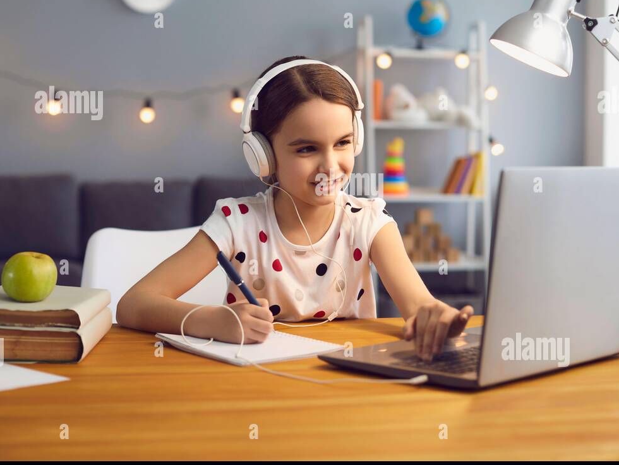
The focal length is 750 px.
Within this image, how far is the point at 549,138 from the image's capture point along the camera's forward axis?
13.3ft

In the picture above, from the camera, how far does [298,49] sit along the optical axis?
3900 millimetres

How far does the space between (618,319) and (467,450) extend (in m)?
0.42

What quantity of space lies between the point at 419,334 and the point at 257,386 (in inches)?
8.0

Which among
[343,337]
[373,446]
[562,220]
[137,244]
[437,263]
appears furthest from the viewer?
[437,263]

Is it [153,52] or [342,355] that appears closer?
[342,355]

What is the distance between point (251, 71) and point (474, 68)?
1.17 m

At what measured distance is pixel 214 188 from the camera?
3668mm

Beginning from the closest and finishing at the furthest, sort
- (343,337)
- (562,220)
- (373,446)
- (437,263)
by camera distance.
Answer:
1. (373,446)
2. (562,220)
3. (343,337)
4. (437,263)

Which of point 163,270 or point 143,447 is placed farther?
point 163,270

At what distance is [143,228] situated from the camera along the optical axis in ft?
11.9

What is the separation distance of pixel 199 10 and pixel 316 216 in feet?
8.91

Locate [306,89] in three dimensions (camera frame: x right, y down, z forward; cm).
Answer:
(-1, -25, 131)

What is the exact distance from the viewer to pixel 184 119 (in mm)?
3902

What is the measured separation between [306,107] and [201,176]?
2639 millimetres

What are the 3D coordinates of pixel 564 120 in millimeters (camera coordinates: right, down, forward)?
(1402, -615, 4063)

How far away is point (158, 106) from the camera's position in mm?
3876

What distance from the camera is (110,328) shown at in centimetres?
121

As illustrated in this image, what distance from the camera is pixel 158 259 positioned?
1.60m

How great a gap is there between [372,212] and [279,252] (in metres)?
0.20

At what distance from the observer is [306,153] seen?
4.26ft

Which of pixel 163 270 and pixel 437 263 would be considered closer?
pixel 163 270

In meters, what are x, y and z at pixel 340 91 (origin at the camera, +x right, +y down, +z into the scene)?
(0.05, -0.25, 1.33)
